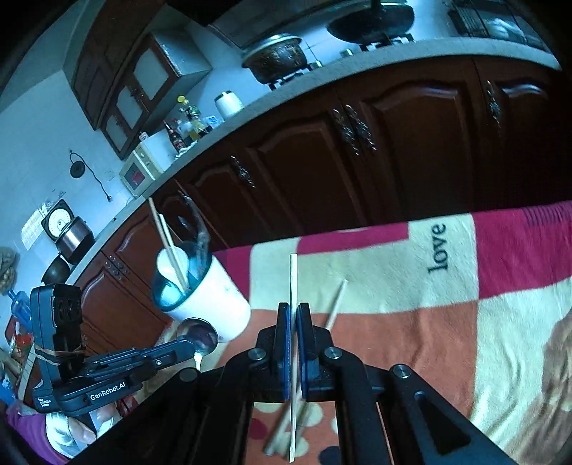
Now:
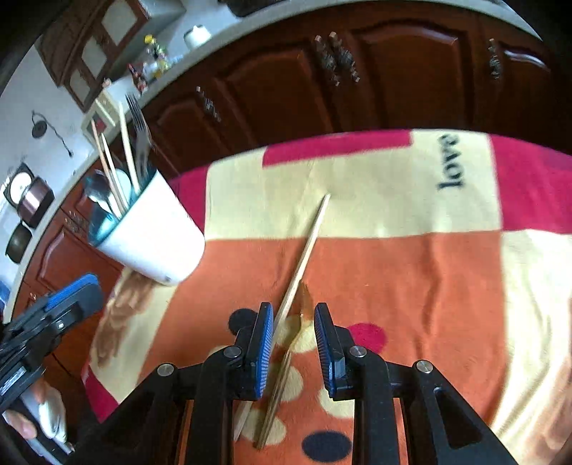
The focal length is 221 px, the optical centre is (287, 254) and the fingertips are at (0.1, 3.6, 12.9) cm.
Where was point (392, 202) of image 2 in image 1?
[392, 285]
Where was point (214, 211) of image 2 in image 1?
[257, 286]
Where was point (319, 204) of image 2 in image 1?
[339, 288]
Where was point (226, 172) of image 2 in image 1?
[267, 254]
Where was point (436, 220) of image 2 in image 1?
[424, 298]
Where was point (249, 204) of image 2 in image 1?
[286, 282]
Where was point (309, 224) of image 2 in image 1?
[331, 302]
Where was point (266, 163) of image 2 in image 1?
[299, 252]
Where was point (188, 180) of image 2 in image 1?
[234, 255]
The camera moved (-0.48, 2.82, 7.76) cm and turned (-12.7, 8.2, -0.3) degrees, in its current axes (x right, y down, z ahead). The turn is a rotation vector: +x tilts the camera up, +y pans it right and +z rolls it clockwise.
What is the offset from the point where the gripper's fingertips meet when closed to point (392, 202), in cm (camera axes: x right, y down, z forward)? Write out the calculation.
Match in image 1: (392, 285)
Lens distortion: noticeable, but triangulation still works here
Without the rotation = (392, 285) rotated by (12.7, -8.2, 0.3) degrees = (355, 236)
Disparity in x = 355 - 392 = -37 px
Pixels from centre = 355 - 287 = 68 px
Depth = (focal length * move right - pixels from centre * move ahead) / disparity = (221 * (-0.48) - 68 * 7.76) / (-37) = (-106.08 - 527.68) / (-37) = -633.76 / (-37) = 17.1 cm
Right of the camera: about 9.0 cm
Down from the camera: about -4.4 cm
From the fingertips = (right, down, depth) - fingertips = (9.0, -4.4, 17.1) - (0.1, 3.6, 12.9) = (8.9, -8.0, 4.2) cm
Between the fingers? no
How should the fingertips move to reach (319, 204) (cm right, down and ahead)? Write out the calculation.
Match in image 1: (339, 288)
Lens distortion: small
Without the rotation = (339, 288) rotated by (12.7, -8.2, 0.3) degrees = (306, 239)
Disparity in y = 239 - 204 = 35 px
Pixels from centre = 239 - 254 = -15 px
Depth = (focal length * move down - pixels from centre * move ahead) / disparity = (221 * 2.82 - (-15) * 7.76) / 35 = (623.22 - (-116.4)) / 35 = 739.62 / 35 = 21.1 cm
Right of the camera = (x - centre x) * depth / focal length = (319 - 287) * 21.1 / 221 = 3.1 cm
Down from the camera = (y - centre y) * depth / focal length = (204 - 254) * 21.1 / 221 = -4.8 cm
From the fingertips = (right, down, depth) - fingertips = (3.1, -4.8, 21.1) - (0.1, 3.6, 12.9) = (3.0, -8.4, 8.2) cm
Between the fingers? no
